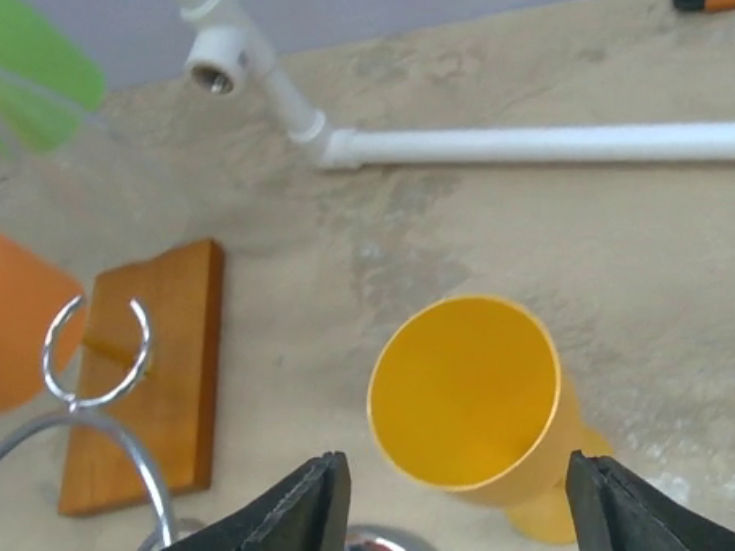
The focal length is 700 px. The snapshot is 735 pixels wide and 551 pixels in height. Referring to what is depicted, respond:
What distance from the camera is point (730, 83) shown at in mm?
483

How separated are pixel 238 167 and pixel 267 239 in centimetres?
9.9

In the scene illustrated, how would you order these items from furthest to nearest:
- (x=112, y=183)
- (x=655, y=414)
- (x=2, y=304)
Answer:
(x=112, y=183), (x=655, y=414), (x=2, y=304)

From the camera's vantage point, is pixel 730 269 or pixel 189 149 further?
pixel 189 149

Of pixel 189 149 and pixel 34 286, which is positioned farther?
pixel 189 149

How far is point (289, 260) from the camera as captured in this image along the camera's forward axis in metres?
0.59

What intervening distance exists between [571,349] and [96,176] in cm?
30.4

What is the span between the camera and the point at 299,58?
2.352 ft

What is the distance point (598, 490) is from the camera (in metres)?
0.11

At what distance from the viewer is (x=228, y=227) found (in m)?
0.64

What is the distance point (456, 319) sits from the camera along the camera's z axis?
0.31 meters

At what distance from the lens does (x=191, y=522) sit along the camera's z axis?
0.50 metres

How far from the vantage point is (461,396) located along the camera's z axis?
32.9 cm

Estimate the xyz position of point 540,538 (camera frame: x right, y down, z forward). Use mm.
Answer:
(100, 153, 389)

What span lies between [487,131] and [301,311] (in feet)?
0.65

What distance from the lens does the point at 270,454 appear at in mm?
504

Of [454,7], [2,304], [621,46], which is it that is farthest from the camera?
[454,7]

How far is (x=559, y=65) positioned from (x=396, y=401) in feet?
1.22

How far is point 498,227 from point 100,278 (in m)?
0.35

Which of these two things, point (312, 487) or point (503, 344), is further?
point (503, 344)

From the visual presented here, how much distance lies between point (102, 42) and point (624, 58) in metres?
0.53

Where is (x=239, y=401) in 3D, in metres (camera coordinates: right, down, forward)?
(-0.094, 0.095, 0.540)

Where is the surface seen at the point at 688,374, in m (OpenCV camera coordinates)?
(0.193, 0.059, 0.397)
